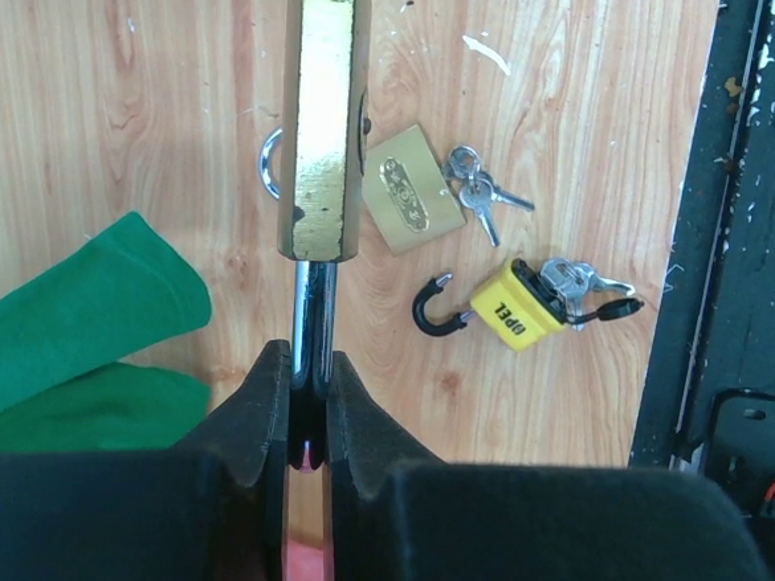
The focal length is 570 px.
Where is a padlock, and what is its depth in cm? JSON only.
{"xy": [517, 301], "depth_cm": 33.0}
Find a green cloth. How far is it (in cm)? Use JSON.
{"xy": [13, 385], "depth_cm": 21.4}
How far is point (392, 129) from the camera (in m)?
0.355
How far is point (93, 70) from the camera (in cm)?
41.5
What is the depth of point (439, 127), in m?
0.345
